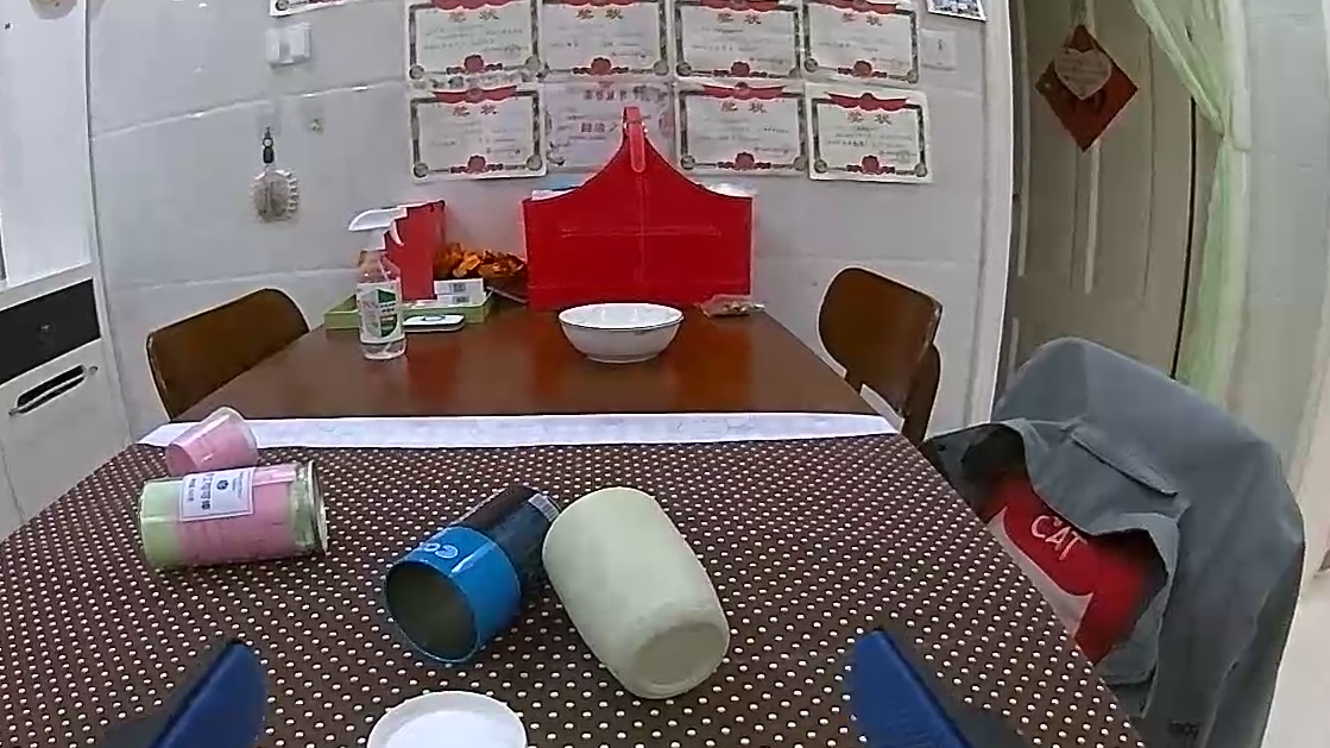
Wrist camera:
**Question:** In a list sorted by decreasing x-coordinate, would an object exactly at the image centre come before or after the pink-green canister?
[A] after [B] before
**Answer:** B

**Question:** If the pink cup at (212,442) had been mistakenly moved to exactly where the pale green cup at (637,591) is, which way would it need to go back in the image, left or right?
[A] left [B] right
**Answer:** A

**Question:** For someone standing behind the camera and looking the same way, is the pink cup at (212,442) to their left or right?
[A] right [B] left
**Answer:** B

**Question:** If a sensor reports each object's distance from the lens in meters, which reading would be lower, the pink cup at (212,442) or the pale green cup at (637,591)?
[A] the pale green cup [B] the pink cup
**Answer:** A

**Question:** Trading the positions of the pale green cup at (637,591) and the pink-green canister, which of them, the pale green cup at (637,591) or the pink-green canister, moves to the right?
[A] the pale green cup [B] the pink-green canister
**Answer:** B

